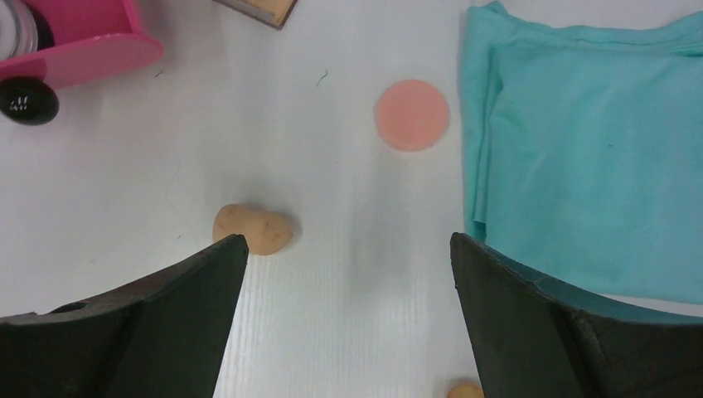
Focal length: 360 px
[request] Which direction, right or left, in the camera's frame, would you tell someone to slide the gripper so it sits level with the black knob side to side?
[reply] left
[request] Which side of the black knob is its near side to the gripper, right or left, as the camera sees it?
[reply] right
